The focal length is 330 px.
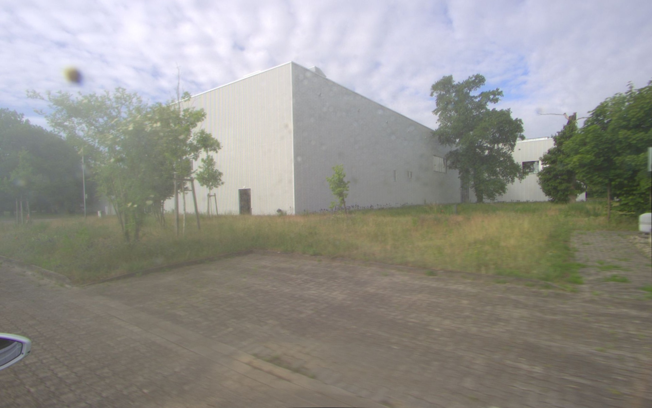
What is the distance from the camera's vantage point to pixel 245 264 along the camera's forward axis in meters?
8.04

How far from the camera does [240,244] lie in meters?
9.74

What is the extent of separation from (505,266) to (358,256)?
3.06m

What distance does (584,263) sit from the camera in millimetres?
7226

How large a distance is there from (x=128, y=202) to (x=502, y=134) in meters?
61.5

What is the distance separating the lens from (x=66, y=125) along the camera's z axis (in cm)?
787

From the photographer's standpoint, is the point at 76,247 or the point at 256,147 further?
the point at 256,147

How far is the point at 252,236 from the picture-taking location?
35.6 feet

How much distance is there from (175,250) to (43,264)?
9.09ft

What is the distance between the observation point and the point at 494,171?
57.5 meters

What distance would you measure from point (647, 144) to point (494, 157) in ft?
171

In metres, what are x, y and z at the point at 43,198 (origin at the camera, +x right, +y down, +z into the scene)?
(-46.22, -1.90, 54.41)

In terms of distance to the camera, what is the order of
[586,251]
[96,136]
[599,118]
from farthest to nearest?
[599,118] > [586,251] > [96,136]

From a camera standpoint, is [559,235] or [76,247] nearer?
[76,247]

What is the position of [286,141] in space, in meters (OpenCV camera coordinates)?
(-3.95, -6.49, 32.76)

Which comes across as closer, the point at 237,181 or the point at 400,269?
the point at 400,269

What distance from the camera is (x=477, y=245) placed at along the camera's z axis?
30.3ft

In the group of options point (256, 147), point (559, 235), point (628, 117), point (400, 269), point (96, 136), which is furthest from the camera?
point (256, 147)

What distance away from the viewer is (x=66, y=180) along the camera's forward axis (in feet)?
168

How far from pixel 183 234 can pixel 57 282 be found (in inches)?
126

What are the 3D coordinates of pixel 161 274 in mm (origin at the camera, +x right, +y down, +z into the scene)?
(-3520, 1326, 7122)

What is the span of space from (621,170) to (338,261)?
43.9 ft

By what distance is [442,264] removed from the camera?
22.8 feet
